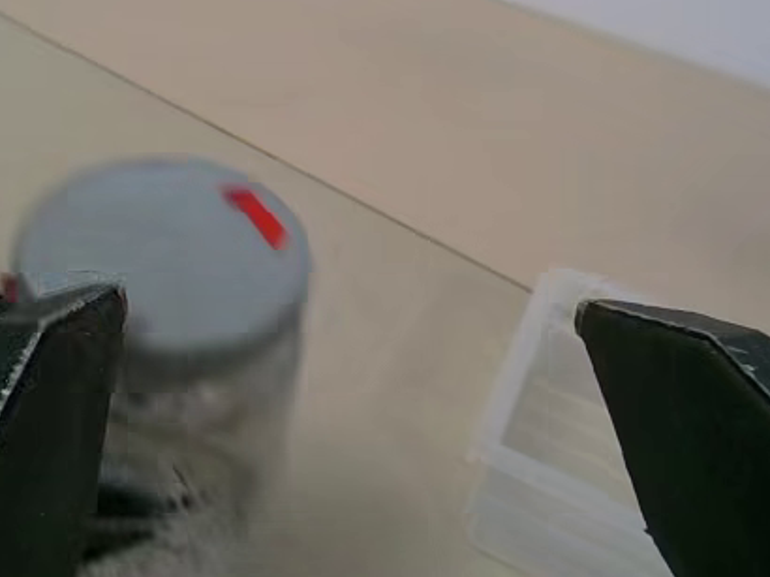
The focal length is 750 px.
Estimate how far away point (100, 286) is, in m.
0.097
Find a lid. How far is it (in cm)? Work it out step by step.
Location: (205, 250)
Opposite edges: (15, 256), (308, 256)
Apparent size = 308 − 15 = 293 px
Physical size ≈ 4.8 cm
Depth = focal length × physical size / apparent size = 750 × 4.8 / 293 = 12.3 cm
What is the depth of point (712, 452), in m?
0.073
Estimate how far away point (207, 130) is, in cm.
41.0
